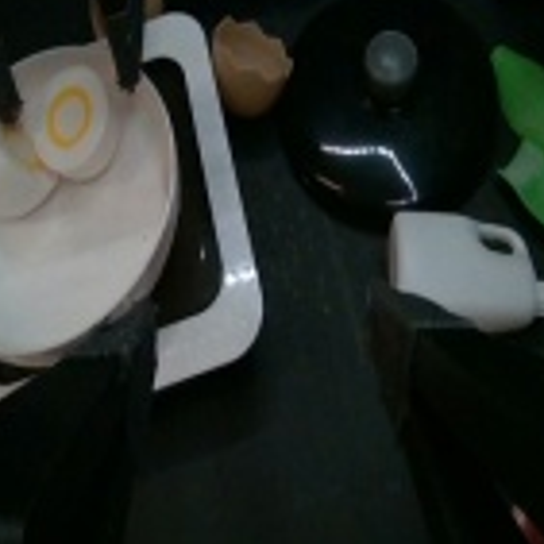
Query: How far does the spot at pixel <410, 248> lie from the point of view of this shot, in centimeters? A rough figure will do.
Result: 26cm
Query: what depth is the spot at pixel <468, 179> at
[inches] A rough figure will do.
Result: 12in
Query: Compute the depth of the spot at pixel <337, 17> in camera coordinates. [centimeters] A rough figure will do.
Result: 32cm
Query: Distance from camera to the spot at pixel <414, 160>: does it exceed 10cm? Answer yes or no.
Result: yes
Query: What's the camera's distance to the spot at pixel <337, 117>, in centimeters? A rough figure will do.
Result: 30cm
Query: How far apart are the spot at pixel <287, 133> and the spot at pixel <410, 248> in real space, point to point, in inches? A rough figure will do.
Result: 3in
